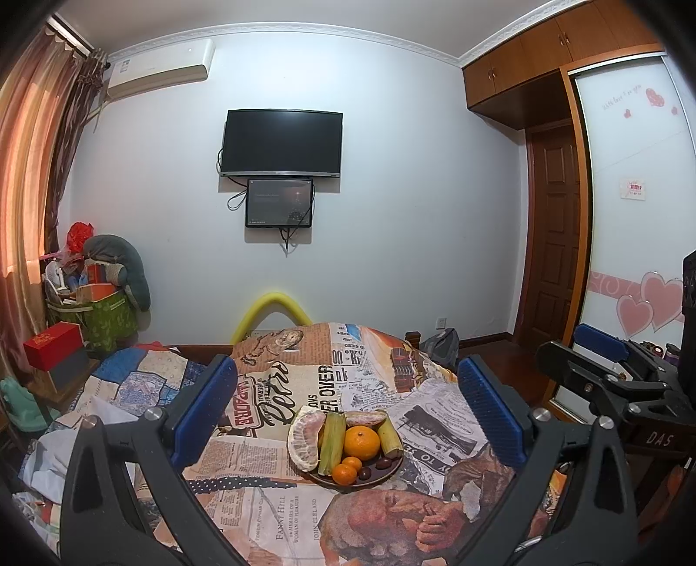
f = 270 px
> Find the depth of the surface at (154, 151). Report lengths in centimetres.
124.6 centimetres.
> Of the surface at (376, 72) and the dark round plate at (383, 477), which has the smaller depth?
The dark round plate at (383, 477).
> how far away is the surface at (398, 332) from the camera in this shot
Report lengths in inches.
76.1 inches.
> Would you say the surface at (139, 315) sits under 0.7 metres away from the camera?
Nope.
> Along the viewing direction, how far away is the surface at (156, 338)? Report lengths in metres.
1.474 metres.
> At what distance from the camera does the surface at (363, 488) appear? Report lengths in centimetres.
32.4 centimetres.
